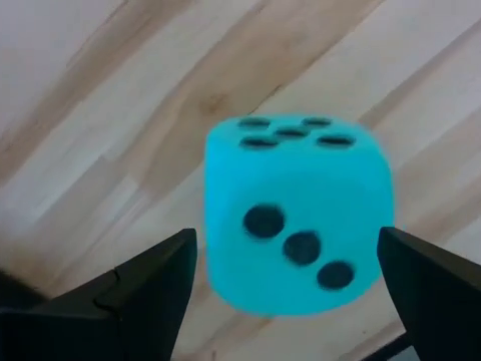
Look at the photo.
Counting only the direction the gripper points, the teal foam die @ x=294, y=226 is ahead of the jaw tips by 20 mm.
